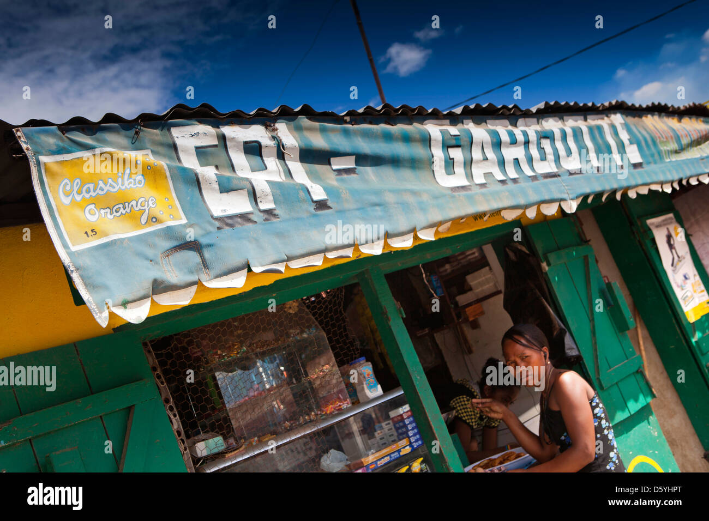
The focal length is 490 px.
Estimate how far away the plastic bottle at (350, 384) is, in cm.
382.6
